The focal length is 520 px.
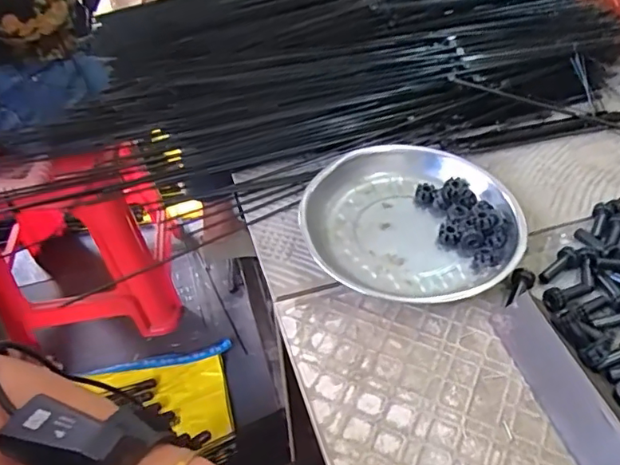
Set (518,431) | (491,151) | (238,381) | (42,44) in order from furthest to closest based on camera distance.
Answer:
1. (238,381)
2. (42,44)
3. (491,151)
4. (518,431)

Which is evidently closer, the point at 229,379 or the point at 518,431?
the point at 518,431

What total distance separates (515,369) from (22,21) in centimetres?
96.1

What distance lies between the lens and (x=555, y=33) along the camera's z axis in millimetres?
610

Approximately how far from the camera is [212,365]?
1.259 metres

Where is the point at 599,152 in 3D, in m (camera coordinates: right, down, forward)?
(0.312, -0.086, 0.547)

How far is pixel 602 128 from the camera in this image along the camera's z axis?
58.0 centimetres

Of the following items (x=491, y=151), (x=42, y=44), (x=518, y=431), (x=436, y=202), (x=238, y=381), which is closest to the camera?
(x=518, y=431)

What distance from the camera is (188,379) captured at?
1.240 meters

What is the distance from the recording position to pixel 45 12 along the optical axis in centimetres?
94.0

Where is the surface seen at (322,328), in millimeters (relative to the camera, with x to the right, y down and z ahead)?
(10, 73, 396)

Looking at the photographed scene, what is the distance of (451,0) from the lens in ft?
1.992

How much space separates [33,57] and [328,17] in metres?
0.676

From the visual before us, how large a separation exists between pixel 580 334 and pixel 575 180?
0.693 feet

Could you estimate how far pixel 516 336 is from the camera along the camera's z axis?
0.369 metres

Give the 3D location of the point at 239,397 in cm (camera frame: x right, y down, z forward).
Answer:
(-16.3, 38.9, 123.4)

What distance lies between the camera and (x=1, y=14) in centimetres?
92.1

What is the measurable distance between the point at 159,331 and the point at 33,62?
676 mm

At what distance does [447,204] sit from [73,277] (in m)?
1.412

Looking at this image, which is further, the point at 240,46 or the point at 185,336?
the point at 185,336

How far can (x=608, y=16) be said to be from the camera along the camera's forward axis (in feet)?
2.040

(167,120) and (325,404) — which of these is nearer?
(325,404)

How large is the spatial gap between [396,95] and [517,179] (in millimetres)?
157
